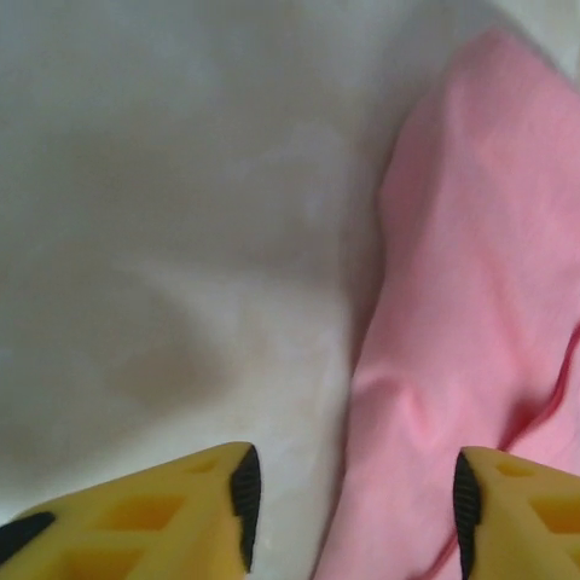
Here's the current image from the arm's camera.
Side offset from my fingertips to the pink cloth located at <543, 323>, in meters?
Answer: right 0.051
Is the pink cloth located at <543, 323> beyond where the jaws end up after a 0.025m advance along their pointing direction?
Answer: yes
